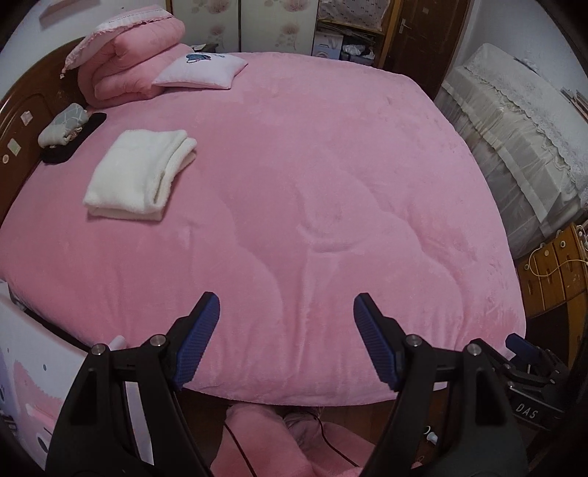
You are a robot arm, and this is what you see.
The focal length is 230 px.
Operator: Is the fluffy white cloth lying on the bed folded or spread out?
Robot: The fluffy white cloth is folded.
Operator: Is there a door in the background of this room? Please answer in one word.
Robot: Yes
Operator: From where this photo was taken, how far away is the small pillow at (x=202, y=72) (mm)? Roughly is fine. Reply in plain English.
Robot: The distance between the lens and the small pillow at (x=202, y=72) is 840mm.
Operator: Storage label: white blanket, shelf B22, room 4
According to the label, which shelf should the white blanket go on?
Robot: Shelf B22
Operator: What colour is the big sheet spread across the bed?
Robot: The sheet on the bed is pink.
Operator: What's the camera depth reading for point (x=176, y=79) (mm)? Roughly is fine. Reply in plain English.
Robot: The camera depth at point (x=176, y=79) is 825mm.
